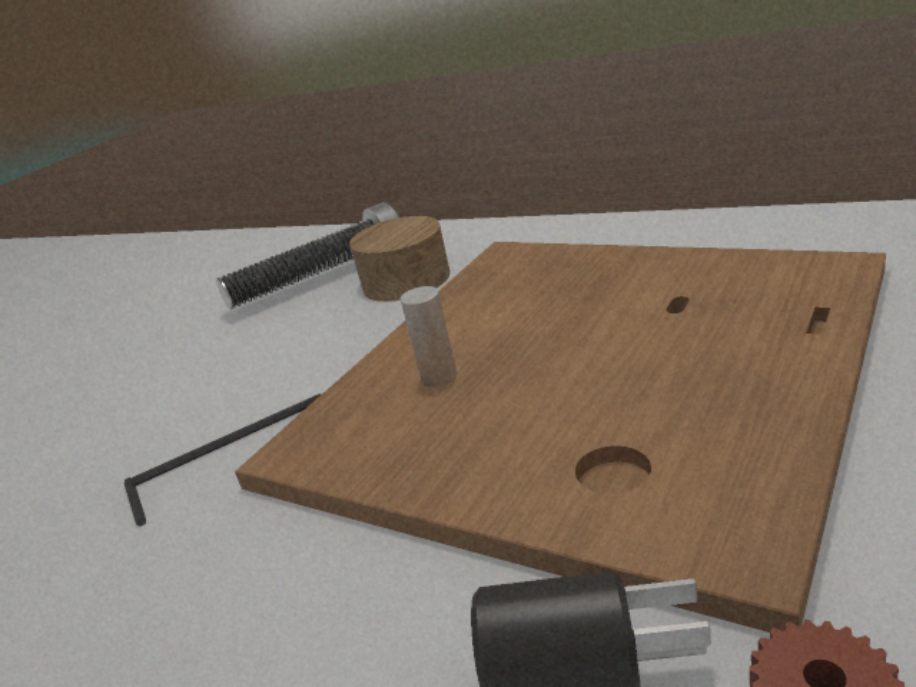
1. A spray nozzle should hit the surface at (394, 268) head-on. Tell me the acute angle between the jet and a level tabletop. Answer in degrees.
About 0 deg
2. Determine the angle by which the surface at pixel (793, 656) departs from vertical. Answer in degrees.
About 90 deg
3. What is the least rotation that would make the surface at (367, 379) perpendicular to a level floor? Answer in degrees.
About 90 deg
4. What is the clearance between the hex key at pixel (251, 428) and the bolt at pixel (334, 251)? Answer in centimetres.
About 12 centimeters
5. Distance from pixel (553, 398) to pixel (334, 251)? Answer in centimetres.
About 21 centimeters
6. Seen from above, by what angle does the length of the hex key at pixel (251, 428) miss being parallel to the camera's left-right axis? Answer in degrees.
About 30 deg
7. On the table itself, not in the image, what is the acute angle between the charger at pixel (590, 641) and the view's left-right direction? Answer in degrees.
About 2 deg
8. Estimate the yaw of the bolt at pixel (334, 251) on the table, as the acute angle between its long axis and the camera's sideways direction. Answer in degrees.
About 33 deg
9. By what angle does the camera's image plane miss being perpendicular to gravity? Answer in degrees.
About 62 deg
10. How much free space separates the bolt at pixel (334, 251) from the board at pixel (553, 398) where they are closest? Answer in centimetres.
About 6 centimeters
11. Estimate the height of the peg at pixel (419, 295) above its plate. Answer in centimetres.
About 4 centimeters
